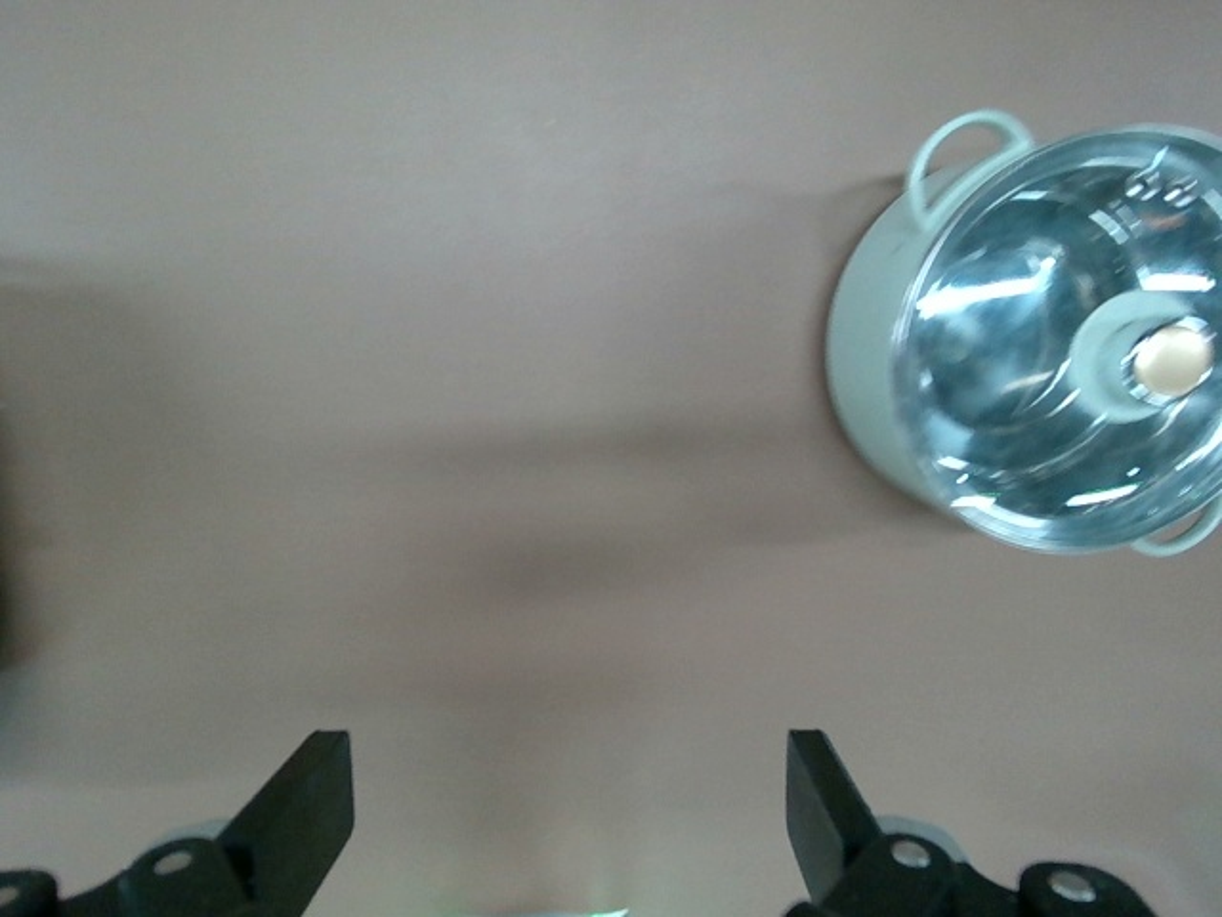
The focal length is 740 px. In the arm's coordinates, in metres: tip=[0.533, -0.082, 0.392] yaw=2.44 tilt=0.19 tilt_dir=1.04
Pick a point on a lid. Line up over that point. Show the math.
Lid: at (1110, 402)
Spot straight below the gripper: (583, 402)
Offset right in the picture ≈ 0.278 m
Offset up in the picture ≈ 0.026 m
Picture right, in the arm's axes = (cos(yaw), sin(yaw)) = (cos(2.44), sin(2.44)) = (-0.764, 0.645)
Picture up, in the arm's axes = (-sin(yaw), cos(yaw)) = (-0.645, -0.764)
Move = offset right × picture right + offset up × picture up = 0.278 × (-0.764, 0.645) + 0.026 × (-0.645, -0.764) = (-0.229, 0.159) m
Target = tip + move = (0.533, -0.082) + (-0.229, 0.159) = (0.304, 0.077) m
Distance to move = √((-0.229)² + 0.159²) = 0.279 m
Already lined up (within 0.02 m)? 0.279 ≥ 0.02, so no
